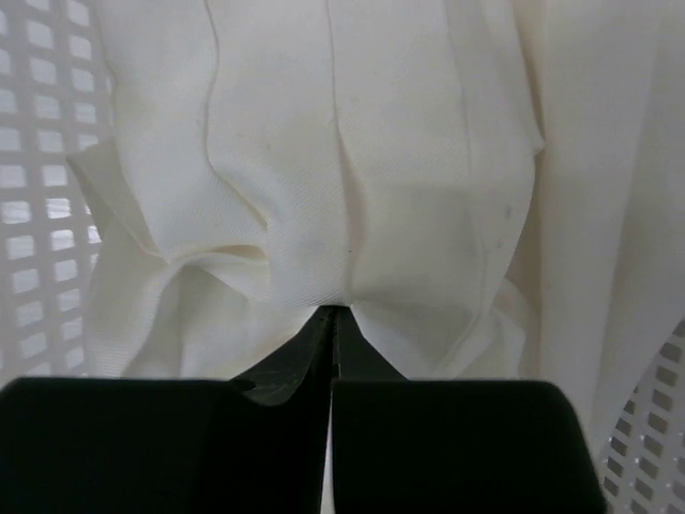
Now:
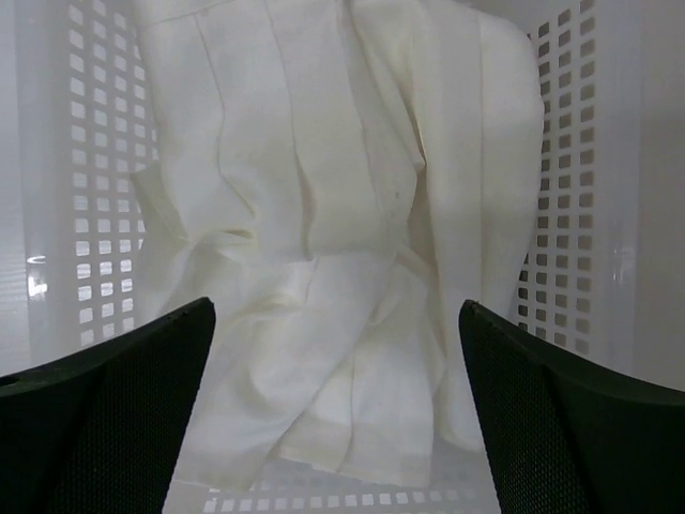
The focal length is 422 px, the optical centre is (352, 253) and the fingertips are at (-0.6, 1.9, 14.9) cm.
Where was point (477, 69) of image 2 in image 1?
out of view
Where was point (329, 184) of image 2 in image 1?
[392, 187]
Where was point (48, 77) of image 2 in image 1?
out of view
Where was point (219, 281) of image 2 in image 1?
[216, 320]
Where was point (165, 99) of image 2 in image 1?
[121, 24]
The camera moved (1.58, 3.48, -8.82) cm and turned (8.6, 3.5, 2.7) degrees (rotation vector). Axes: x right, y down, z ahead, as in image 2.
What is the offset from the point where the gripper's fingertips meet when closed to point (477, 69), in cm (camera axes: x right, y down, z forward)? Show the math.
Match in image 1: out of view, so can't triangulate
Estimated depth ≈ 23.3 cm
Right of the camera ≈ 7.0 cm
Down from the camera ≈ -10.3 cm
Offset = (right, down, depth) - fingertips = (7.0, -10.3, 23.3) - (-0.6, 1.9, 14.9) = (7.6, -12.2, 8.4) cm
Is that point where the fingertips would close? no
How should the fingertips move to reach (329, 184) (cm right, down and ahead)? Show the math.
Match in image 1: (392, 187)
Lens distortion: small
Corrected for the turn = (392, 187) rotated by (-8.6, -3.5, -2.7) degrees = (364, 250)
Shift in y = 250 - 184 = 66 px
Pixels from centre = 250 - 253 = -3 px
Depth = (focal length * move down - pixels from centre * move ahead) / shift = (422 * 3.48 - (-3) * (-8.82)) / 66 = (1468.56 - 26.46) / 66 = 1442.1 / 66 = 21.8 cm
Right of the camera = (x - centre x) * depth / focal length = (329 - 352) * 21.8 / 422 = -1.2 cm
Down from the camera = (y - centre y) * depth / focal length = (184 - 253) * 21.8 / 422 = -3.6 cm
Offset = (right, down, depth) - fingertips = (-1.2, -3.6, 21.8) - (-0.6, 1.9, 14.9) = (-0.6, -5.5, 6.9) cm
Is that point where the fingertips would close? no
